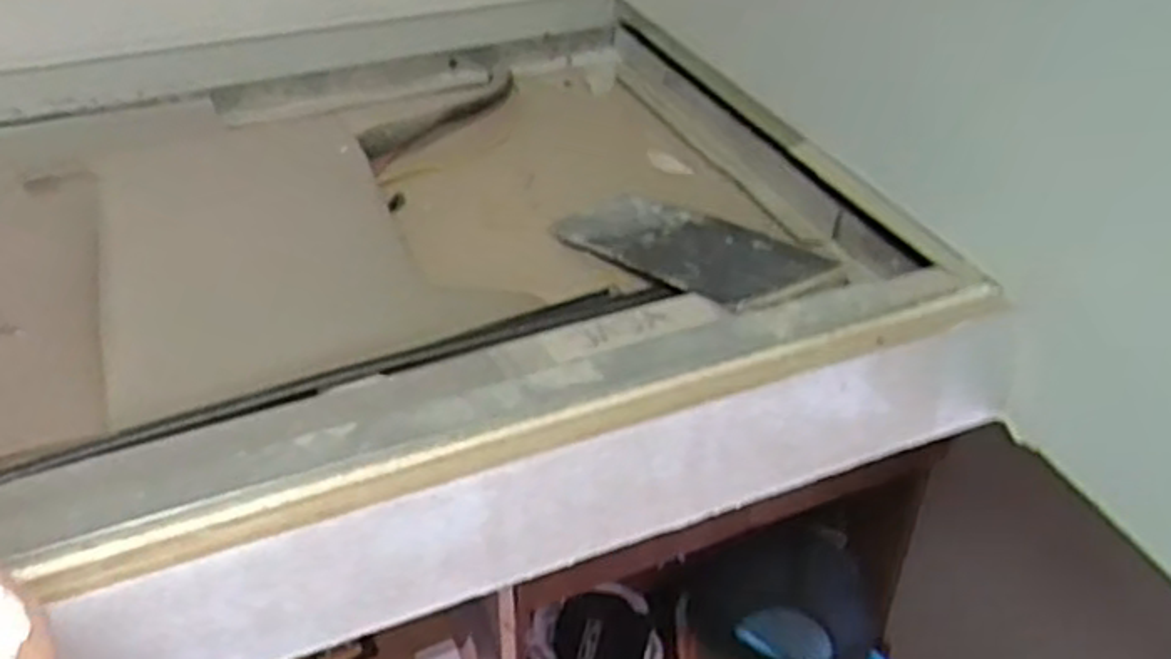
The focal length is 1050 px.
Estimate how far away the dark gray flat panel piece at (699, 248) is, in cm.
62.6
